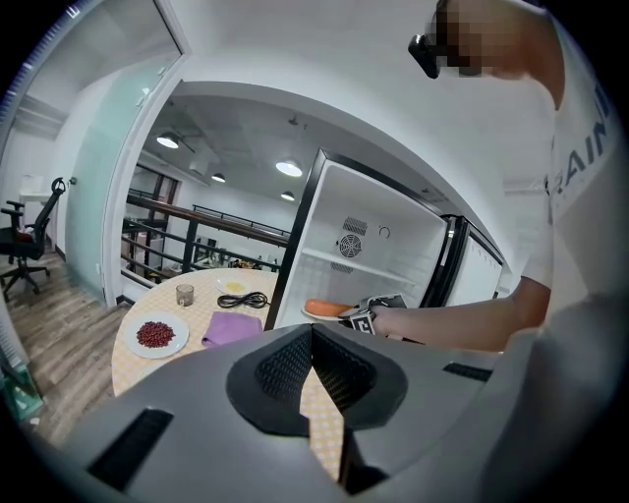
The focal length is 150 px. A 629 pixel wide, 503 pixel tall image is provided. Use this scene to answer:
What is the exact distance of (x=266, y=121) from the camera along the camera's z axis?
2.162 meters

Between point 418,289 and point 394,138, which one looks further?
point 394,138

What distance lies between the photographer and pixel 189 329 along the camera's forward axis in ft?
0.862

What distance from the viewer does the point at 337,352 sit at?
0.077 m

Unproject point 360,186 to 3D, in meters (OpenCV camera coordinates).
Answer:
(0.103, -0.144, 0.301)

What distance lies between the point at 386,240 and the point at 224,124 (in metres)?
3.775

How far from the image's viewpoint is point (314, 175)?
0.263 metres

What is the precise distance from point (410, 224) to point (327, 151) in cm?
33.1

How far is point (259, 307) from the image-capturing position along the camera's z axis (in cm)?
46.6

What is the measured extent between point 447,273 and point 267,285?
2.257 ft

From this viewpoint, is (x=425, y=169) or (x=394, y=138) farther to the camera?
(x=425, y=169)

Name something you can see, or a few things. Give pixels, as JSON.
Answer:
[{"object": "carrot", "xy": [323, 307]}]

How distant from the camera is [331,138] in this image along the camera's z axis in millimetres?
2342

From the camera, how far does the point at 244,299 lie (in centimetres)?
46.3

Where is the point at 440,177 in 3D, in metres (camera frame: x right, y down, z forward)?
(1.343, -0.786, 1.182)

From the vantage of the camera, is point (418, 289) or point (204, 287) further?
point (204, 287)

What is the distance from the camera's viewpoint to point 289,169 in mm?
2428

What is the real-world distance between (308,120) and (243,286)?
284.0 cm
